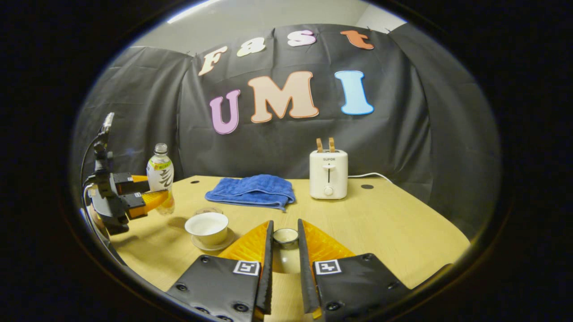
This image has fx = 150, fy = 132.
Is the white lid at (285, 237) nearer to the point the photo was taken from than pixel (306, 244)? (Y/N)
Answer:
N
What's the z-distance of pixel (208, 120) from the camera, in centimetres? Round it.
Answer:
81
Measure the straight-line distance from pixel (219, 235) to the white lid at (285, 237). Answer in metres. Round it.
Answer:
0.17
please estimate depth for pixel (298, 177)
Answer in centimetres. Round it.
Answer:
74
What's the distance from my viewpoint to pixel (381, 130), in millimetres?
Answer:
522
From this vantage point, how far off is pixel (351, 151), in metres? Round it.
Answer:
0.60
